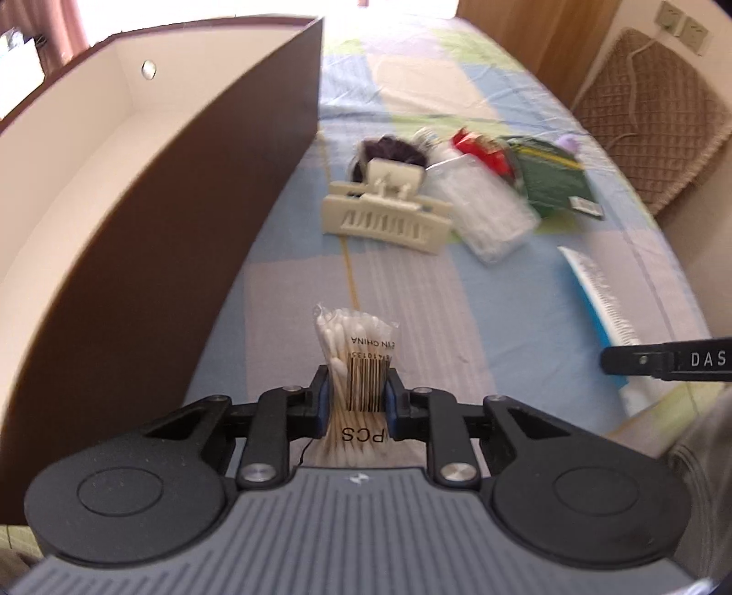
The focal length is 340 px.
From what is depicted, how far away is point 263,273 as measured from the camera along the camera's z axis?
0.727 ft

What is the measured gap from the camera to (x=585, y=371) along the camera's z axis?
205mm

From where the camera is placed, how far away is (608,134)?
0.666m

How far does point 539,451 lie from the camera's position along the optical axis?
0.061 m

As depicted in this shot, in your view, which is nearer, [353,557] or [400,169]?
[353,557]

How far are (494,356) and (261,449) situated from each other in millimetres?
177

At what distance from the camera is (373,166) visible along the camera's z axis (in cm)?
21.7

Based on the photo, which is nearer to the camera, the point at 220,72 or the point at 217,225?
the point at 217,225

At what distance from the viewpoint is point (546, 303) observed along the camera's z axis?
9.08 inches

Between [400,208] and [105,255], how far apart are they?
0.161m

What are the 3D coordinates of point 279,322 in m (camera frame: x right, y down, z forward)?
(-0.049, 0.019, 0.205)

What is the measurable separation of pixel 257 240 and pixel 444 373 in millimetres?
155

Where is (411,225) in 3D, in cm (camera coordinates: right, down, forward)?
(3.5, -4.4, 22.4)

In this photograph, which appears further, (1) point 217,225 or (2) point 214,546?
(1) point 217,225

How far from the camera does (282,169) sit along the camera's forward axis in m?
0.244

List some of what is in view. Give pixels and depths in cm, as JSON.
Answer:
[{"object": "blue comb", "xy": [600, 298], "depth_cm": 19.1}, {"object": "patchwork bedsheet", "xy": [412, 298], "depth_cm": 22.3}, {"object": "container", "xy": [151, 183], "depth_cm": 10.3}]

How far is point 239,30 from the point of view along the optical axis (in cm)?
21.8

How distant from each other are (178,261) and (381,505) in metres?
0.132
